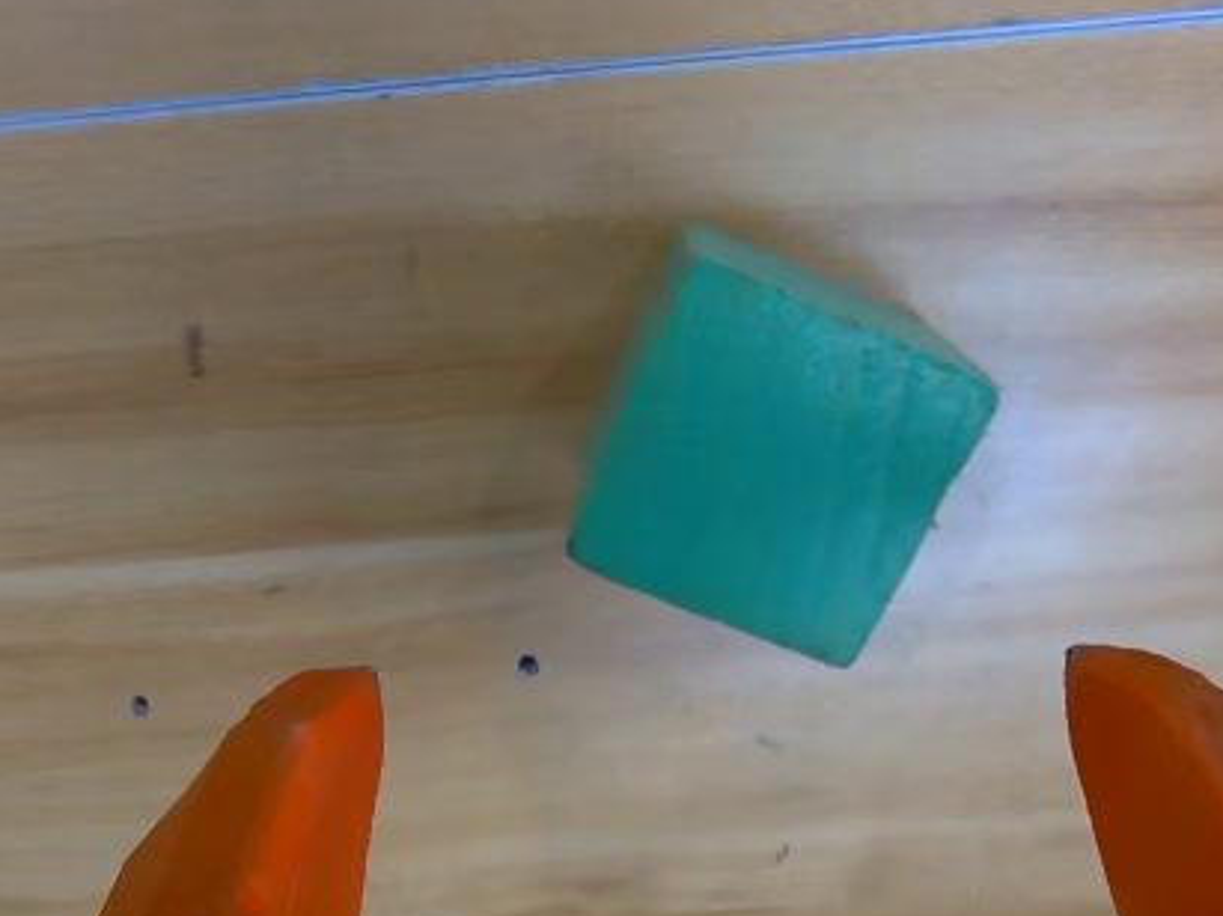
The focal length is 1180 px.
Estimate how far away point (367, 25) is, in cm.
15.4
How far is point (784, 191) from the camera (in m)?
0.164
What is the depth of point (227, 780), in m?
0.112
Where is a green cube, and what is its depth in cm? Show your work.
Location: (787, 432)
Endpoints: (614, 384), (929, 519)
Span in the image = sqrt((929 - 614)**2 + (519 - 384)**2) = 343 px
Actual span ~ 4.1 cm
Depth = focal length * actual span / span in the image = 1180 * 4.1 / 343 = 14.1 cm
